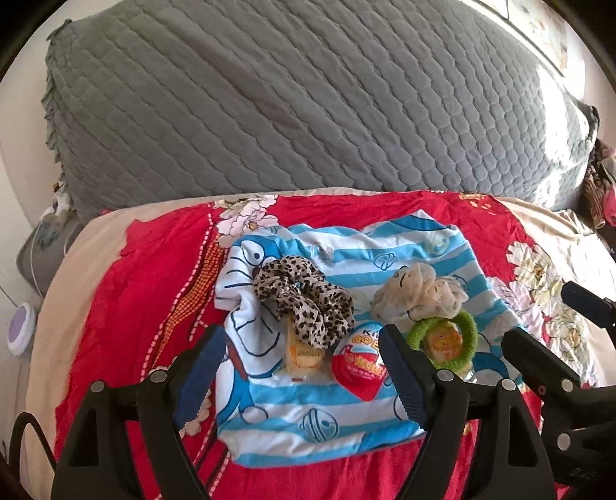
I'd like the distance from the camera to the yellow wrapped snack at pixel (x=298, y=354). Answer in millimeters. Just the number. 210
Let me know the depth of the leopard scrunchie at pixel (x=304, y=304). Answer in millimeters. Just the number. 209
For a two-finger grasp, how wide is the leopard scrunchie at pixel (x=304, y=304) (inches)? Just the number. 2.2
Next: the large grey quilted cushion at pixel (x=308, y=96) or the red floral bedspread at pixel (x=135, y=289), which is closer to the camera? red floral bedspread
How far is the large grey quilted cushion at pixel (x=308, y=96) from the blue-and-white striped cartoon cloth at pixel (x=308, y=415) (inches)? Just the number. 19.3
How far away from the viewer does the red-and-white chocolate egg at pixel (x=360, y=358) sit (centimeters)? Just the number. 18.9
